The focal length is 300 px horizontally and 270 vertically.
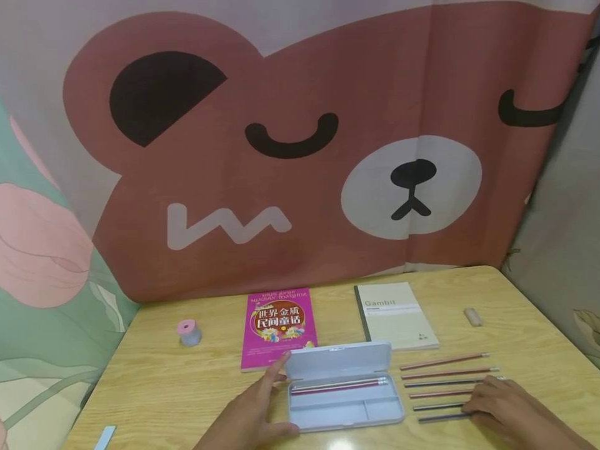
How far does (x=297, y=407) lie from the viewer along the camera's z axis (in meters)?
0.536

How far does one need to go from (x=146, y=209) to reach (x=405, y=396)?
0.659m

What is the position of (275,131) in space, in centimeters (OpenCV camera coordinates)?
(-4.8, -20.3, 57.4)

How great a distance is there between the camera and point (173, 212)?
0.646 metres

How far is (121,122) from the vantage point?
53.6 centimetres

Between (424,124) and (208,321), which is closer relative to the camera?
(424,124)

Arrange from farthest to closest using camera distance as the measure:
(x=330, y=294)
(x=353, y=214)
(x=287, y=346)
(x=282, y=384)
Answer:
(x=330, y=294) → (x=353, y=214) → (x=287, y=346) → (x=282, y=384)

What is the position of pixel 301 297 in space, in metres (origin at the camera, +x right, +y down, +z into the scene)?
(0.002, 0.210, 0.769)

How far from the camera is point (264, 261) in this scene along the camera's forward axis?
0.762 metres

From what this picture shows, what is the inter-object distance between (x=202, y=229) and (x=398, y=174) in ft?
1.532

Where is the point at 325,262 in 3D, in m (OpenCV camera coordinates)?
(0.068, 0.113, 0.800)

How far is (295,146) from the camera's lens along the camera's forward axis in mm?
603

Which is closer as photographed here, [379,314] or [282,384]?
[282,384]

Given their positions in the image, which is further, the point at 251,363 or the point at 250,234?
the point at 250,234

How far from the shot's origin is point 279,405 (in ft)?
1.815

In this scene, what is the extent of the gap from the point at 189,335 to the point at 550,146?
3.031ft

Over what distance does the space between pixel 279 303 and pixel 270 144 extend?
17.18 inches

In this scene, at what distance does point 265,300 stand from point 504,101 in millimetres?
722

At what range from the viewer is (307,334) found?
0.672 m

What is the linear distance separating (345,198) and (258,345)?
419 millimetres

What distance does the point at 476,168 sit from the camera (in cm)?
66.5

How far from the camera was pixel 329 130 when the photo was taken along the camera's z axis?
590 millimetres

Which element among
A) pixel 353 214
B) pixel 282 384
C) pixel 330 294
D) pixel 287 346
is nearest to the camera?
pixel 282 384
